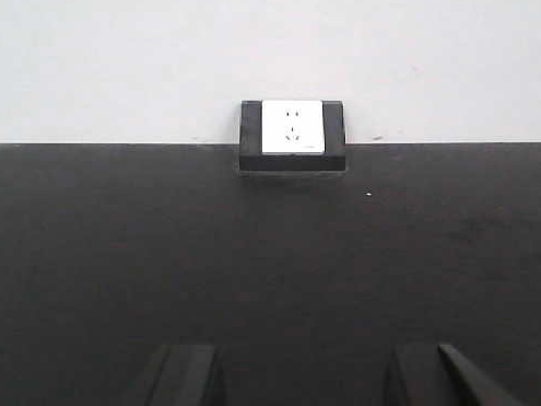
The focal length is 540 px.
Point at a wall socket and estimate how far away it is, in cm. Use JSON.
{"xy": [291, 123], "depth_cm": 74.8}
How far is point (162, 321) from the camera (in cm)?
49.7
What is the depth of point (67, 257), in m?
0.575
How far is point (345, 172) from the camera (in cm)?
74.0
